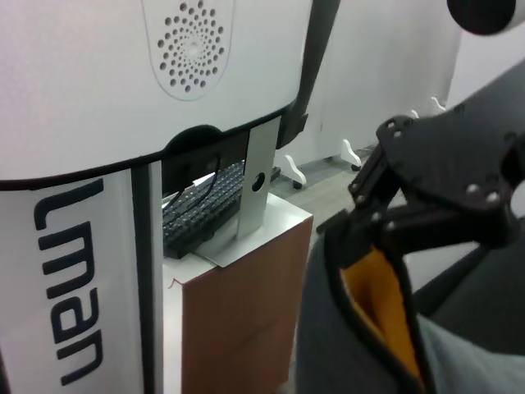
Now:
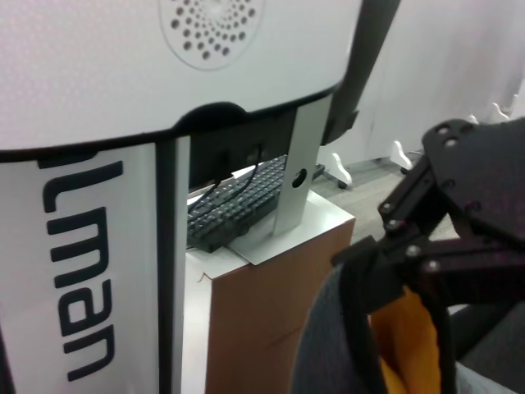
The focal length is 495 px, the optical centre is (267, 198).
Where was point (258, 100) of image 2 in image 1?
[230, 121]
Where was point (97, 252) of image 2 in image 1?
[84, 263]
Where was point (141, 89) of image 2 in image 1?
[138, 120]
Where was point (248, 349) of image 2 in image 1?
[220, 349]
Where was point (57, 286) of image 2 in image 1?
[49, 296]
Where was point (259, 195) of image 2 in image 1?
[221, 201]
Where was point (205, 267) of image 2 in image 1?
[175, 273]
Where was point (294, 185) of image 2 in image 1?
[254, 189]
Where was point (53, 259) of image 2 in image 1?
[45, 272]
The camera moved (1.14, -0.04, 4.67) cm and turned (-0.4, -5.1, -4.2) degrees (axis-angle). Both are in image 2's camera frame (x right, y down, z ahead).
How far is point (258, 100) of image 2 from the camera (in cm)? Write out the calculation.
In image 1: (230, 121)
Lens distortion: small
With the camera's turn undone = (230, 121) rotated by (0.4, 5.1, 4.2) degrees = (280, 117)
Shift in x = 280 - 258 = 22 px
Pixels from centre = 280 - 267 = 13 px
Depth = (focal length * move right - pixels from centre * move ahead) / shift = (495 * 1.14 - 13 * 4.67) / 22 = (564.3 - 60.71) / 22 = 503.59 / 22 = 22.9 cm
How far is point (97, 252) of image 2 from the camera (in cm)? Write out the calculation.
In image 1: (84, 263)
Lens distortion: small
With the camera's turn undone = (84, 263) rotated by (0.4, 5.1, 4.2) degrees = (129, 246)
Shift in x = 129 - 97 = 32 px
Pixels from centre = 129 - 267 = -138 px
Depth = (focal length * move right - pixels from centre * move ahead) / shift = (495 * 1.14 - (-138) * 4.67) / 32 = (564.3 - (-644.46)) / 32 = 1208.76 / 32 = 37.8 cm
